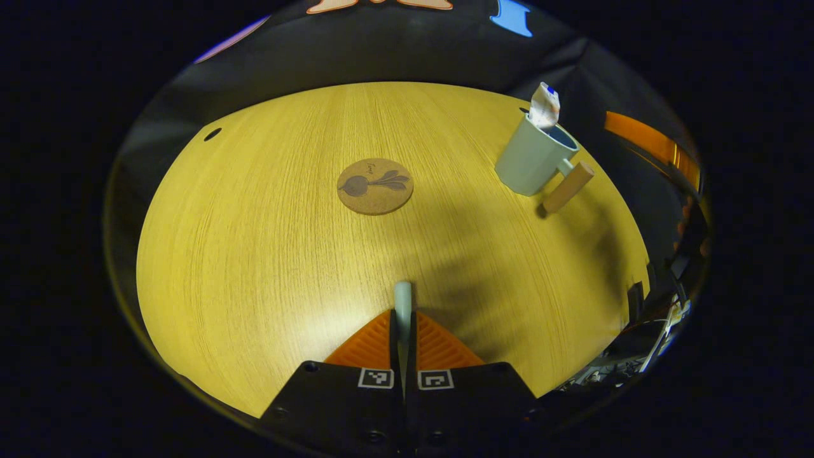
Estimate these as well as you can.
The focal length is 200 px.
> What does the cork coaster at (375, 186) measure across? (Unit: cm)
8.0 centimeters
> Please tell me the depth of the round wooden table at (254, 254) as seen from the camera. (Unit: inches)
6.2 inches
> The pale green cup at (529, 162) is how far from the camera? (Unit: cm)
18.9 centimeters
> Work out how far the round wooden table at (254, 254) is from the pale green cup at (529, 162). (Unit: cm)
31.2 centimeters
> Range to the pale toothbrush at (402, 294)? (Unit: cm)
14.6 centimeters
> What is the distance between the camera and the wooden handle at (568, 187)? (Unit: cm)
15.9 centimeters
